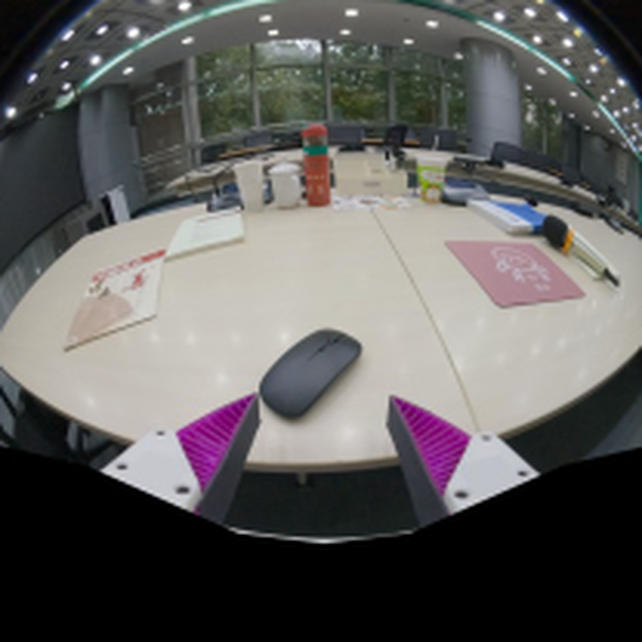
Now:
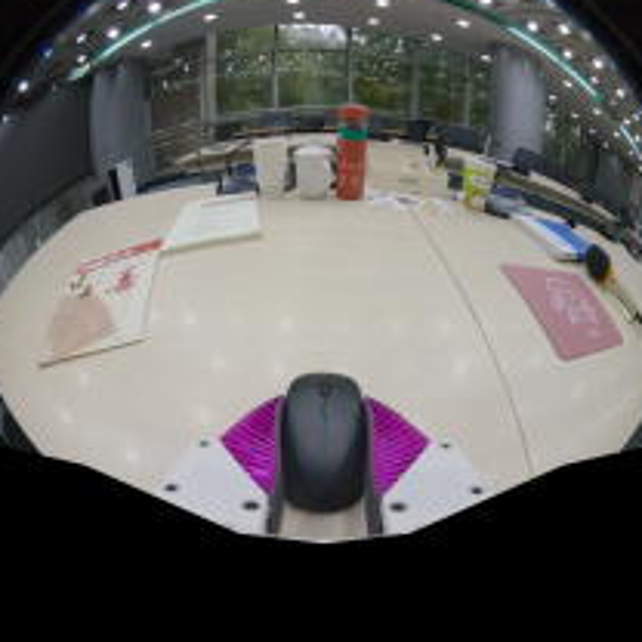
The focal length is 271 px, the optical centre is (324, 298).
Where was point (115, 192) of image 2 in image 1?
[109, 219]
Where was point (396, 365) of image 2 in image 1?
[340, 313]
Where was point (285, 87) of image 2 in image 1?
[267, 104]
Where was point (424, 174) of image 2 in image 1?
[385, 177]
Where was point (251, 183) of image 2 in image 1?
[236, 200]
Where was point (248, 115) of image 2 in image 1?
[231, 137]
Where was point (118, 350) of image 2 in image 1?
[137, 325]
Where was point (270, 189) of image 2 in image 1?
[251, 204]
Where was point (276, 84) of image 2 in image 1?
[257, 103]
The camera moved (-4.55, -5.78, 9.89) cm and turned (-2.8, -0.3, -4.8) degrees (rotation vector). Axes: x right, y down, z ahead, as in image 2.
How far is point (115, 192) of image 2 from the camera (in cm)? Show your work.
Same point in image 1: (109, 219)
Lens distortion: too large to triangulate
Depth by eye ≈ 288.4 cm
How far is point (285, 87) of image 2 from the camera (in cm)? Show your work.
Same point in image 1: (267, 104)
Lens distortion: too large to triangulate
Depth by eye ≈ 386.3 cm
